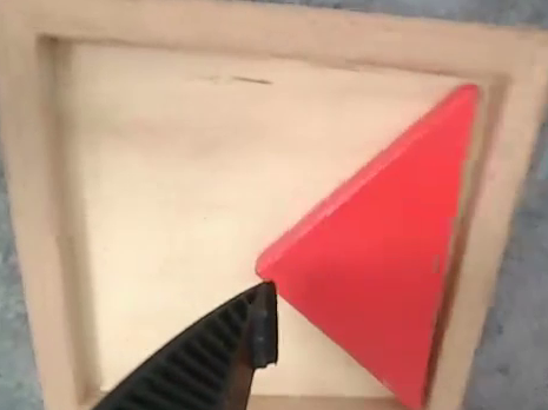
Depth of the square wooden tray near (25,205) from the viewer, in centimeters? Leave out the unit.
13.6
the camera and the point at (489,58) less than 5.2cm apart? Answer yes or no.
no
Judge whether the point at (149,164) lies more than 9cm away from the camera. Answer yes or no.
yes
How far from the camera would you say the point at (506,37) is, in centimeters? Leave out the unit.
11.7
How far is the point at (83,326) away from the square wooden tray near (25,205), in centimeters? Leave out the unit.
3.8
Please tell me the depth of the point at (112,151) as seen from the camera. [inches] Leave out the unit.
5.3
